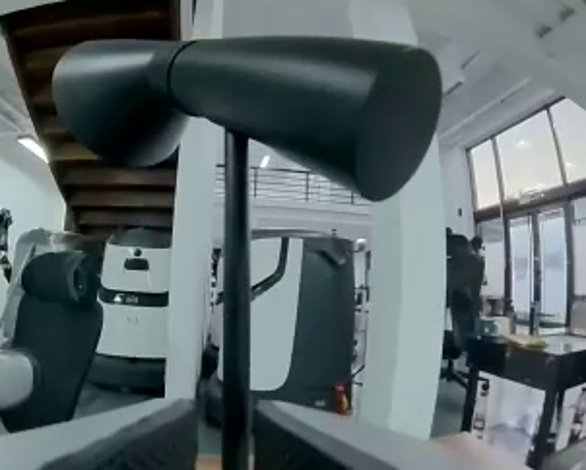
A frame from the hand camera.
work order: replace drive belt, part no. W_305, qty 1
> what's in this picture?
a dark, double-cone-shaped object on a thin black post fills the foreground of a bright indoor space, with big white and dark machines, a staircase and a table behind it.
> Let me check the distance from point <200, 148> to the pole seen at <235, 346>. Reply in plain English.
Around 1.27 meters, point to point.
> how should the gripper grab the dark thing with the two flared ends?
close gently around the thin black post below it and keep it upright.
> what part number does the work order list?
W_305
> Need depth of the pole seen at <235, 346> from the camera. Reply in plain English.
That's 0.11 meters.
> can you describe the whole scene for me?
it's a bright indoor space with white pillars, tall windows on the right and the underside of a wooden staircase at the upper left. a dark piece with two flared ends sits on a black post up close, with the gripper's jaws at the bottom edge. behind it are large white and dark machines, a dark padded seat or headrest shape on the left and a dark table with things on it on the right.
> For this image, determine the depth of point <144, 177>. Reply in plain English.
That's 2.31 meters.
